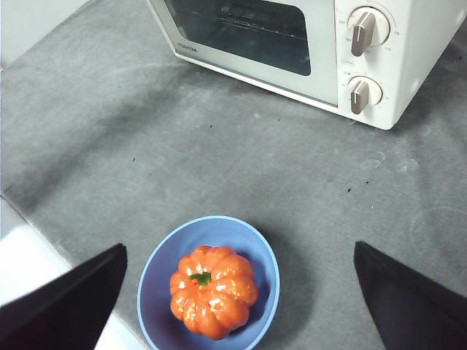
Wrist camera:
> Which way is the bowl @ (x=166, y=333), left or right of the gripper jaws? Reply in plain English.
Confirmed: left.
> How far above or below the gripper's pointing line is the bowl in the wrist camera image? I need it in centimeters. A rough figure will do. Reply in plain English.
Estimate: 18 cm down.
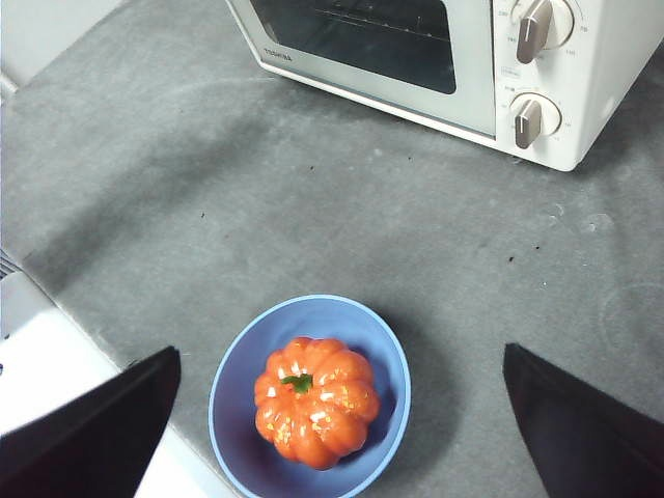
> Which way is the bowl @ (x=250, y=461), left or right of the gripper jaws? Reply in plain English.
Confirmed: left.
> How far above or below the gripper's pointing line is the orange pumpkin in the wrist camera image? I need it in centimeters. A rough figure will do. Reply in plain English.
Estimate: 12 cm down.
